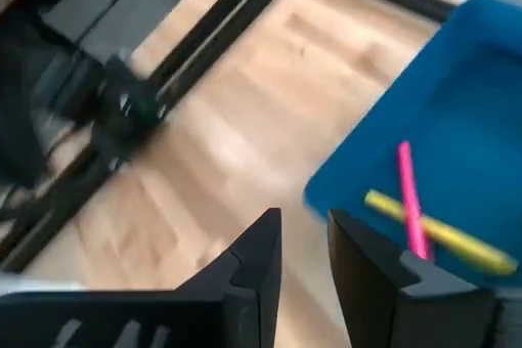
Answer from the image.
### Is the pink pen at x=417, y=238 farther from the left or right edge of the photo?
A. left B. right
A

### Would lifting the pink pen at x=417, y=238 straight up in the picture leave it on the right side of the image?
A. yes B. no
A

